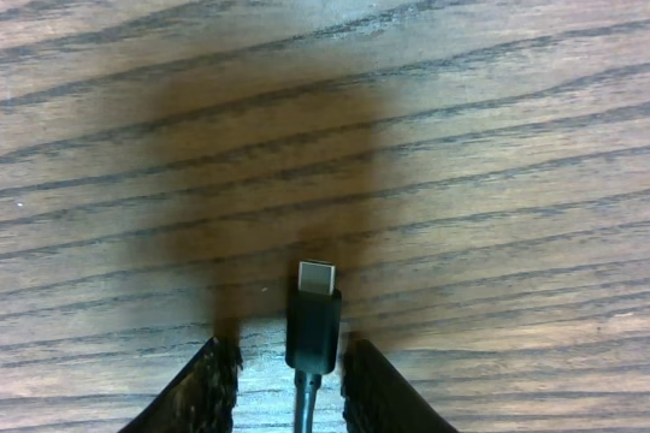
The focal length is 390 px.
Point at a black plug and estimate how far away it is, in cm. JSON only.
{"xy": [317, 298], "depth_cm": 8.7}
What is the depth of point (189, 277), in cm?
9.2
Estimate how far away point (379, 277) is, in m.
0.09
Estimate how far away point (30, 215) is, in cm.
8.7
